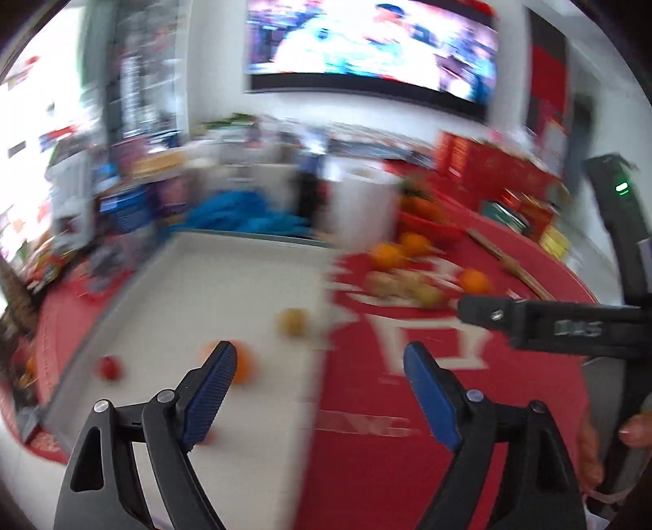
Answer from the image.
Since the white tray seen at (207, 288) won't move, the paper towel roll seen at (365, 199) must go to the left in the image to meet it.
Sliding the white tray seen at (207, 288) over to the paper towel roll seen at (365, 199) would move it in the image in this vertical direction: up.
